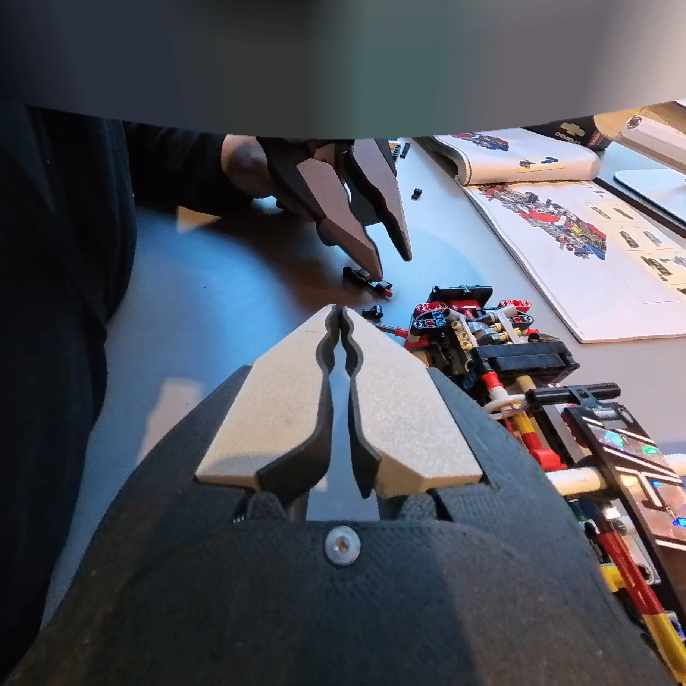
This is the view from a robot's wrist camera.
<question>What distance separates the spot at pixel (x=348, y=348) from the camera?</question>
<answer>0.115 m</answer>
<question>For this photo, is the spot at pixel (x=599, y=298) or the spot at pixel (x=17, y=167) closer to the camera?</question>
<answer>the spot at pixel (x=17, y=167)</answer>
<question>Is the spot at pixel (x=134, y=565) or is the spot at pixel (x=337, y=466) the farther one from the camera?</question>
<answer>the spot at pixel (x=337, y=466)</answer>
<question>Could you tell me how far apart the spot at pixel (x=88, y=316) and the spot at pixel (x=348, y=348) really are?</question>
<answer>0.163 m</answer>
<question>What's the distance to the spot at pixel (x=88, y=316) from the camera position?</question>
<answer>0.174 m</answer>
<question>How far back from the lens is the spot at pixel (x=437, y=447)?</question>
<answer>0.071 m</answer>
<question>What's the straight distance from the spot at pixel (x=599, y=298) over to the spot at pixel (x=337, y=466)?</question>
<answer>0.270 m</answer>
